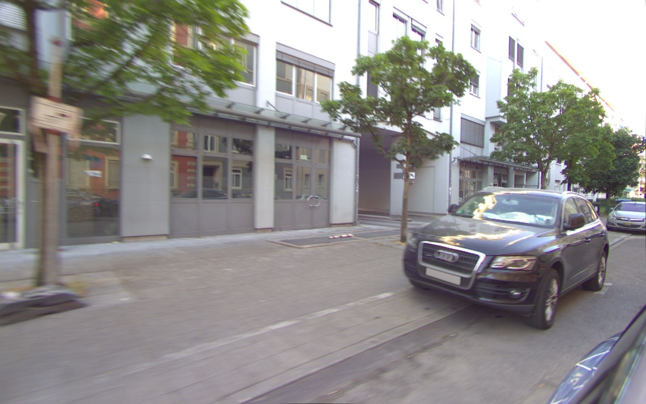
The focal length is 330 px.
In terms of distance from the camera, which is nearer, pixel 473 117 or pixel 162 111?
pixel 162 111

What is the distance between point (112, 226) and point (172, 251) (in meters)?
2.63

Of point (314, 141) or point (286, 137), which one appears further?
point (314, 141)

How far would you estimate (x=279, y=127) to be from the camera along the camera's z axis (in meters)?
11.5

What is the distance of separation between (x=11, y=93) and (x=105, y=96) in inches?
173

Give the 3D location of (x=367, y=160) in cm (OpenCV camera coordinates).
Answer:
(350, -262, 2392)

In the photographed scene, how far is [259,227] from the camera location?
10996 millimetres

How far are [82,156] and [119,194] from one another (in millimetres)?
2319

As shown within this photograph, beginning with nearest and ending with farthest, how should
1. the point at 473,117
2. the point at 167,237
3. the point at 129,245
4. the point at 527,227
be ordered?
the point at 527,227
the point at 129,245
the point at 167,237
the point at 473,117

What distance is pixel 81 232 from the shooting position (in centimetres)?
791

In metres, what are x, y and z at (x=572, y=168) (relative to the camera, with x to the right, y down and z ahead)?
(15.07, -1.70, 19.86)

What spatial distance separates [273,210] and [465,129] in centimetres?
1480

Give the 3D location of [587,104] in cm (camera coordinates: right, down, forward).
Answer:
(1243, -415, 1542)

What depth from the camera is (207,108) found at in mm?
4564

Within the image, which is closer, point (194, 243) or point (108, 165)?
point (194, 243)

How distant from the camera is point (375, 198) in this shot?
23.4 metres

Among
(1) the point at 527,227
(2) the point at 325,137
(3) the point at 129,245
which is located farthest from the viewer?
(2) the point at 325,137

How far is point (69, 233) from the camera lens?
25.6 ft

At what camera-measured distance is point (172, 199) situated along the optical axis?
9.27 metres

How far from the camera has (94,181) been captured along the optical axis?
26.5 ft

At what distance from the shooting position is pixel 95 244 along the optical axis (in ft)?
25.7

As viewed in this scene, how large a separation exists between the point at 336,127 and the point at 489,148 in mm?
15319

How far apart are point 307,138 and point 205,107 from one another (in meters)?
7.91
